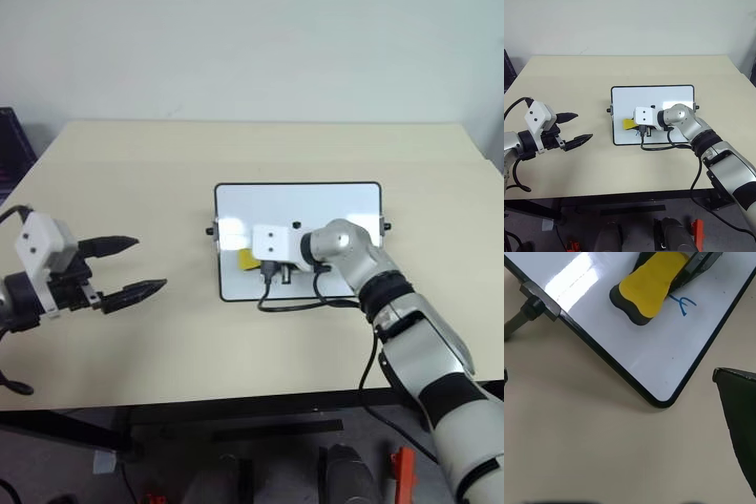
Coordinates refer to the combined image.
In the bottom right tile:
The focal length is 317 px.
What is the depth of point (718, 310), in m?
0.27
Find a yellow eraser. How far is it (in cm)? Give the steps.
Pixel: (654, 282)
Edge pixels: (638, 268), (666, 296)
Apparent size = sqrt((666 - 638)^2 + (296 - 268)^2) = 40 px
True size: about 3.0 cm
Depth = focal length * true size / apparent size = 317 * 3.0 / 40 = 23.8 cm
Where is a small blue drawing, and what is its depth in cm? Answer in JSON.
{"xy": [681, 303], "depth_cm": 26.1}
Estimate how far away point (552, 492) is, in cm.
21.2
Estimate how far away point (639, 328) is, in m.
0.24
